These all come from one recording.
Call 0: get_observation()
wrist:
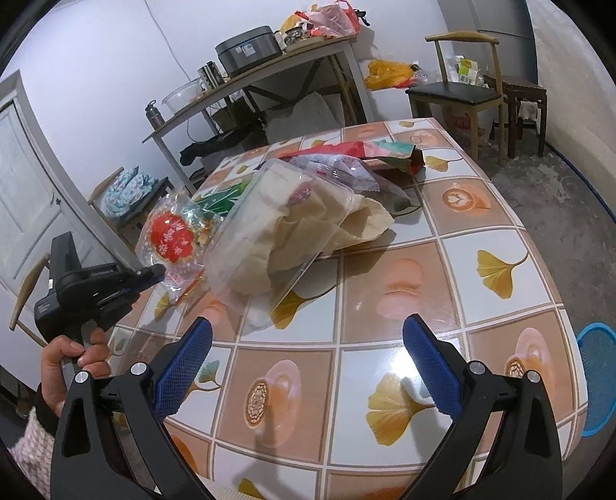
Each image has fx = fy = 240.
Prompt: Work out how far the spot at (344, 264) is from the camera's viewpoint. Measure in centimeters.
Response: 22.8 centimeters

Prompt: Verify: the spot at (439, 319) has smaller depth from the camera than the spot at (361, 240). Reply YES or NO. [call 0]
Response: YES

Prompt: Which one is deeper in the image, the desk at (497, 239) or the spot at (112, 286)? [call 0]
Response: the spot at (112, 286)

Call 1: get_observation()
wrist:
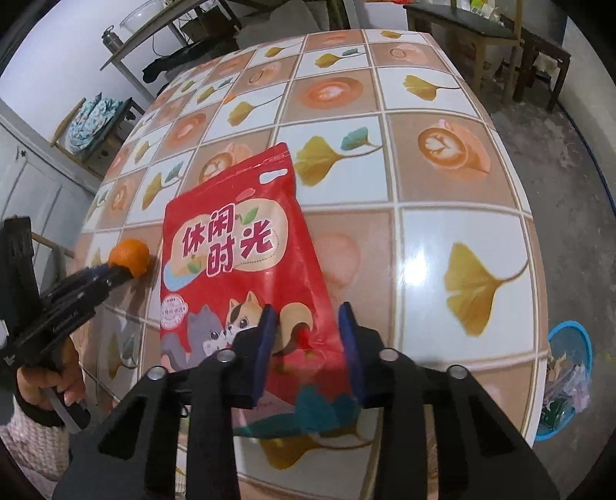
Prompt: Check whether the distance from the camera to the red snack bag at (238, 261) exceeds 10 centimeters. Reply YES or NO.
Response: YES

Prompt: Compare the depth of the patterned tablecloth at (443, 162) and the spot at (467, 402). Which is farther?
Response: the patterned tablecloth at (443, 162)

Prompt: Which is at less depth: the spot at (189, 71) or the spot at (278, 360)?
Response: the spot at (278, 360)

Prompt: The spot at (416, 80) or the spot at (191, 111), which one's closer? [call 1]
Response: the spot at (416, 80)

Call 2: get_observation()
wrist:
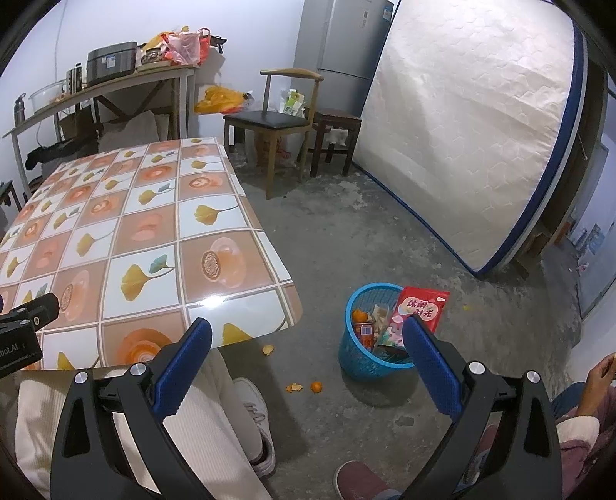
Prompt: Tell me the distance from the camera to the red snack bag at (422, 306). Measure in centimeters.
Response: 52.5 centimeters

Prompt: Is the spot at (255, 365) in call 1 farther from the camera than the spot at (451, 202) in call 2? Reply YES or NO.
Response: NO

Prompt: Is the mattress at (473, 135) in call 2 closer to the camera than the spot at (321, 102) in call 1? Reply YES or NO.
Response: NO

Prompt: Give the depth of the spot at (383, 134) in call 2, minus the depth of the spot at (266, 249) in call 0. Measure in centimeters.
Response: 128.6 centimeters

